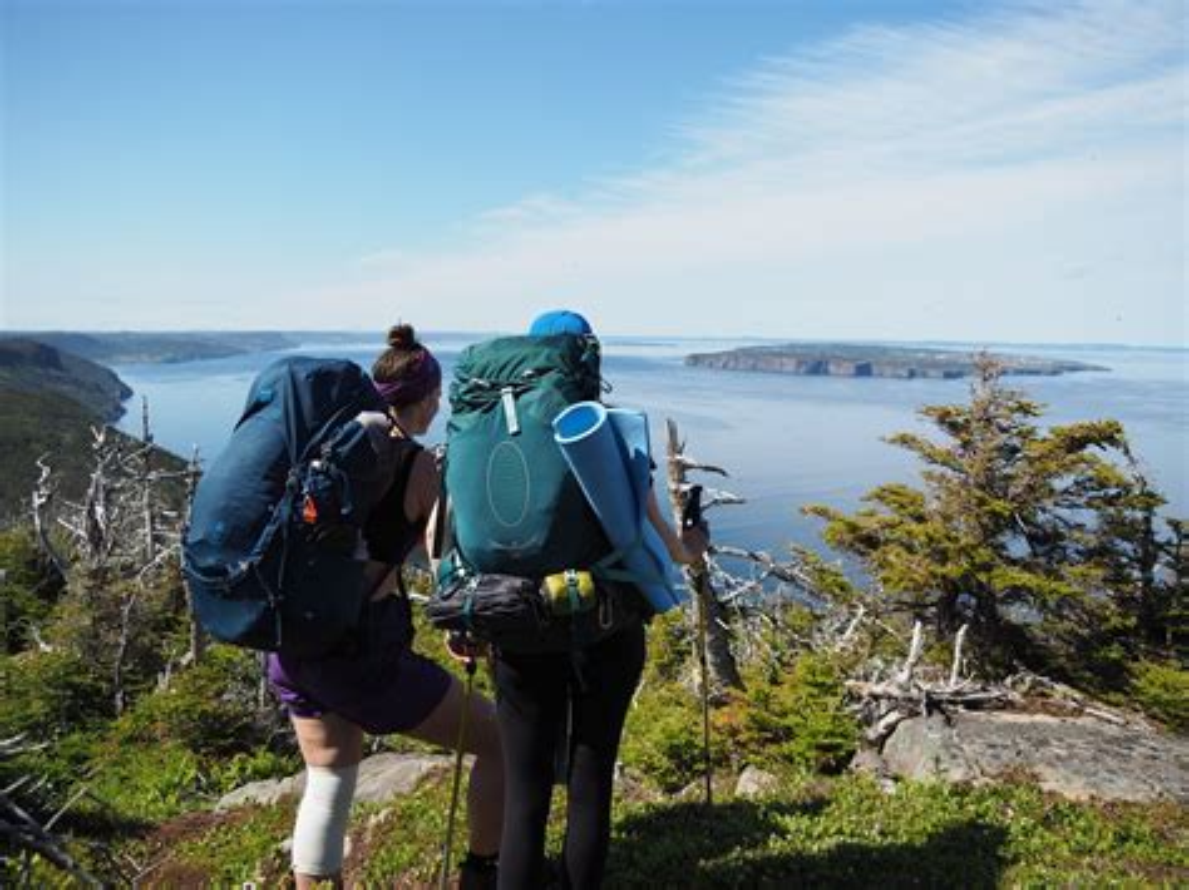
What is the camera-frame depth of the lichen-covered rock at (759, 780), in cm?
686.3
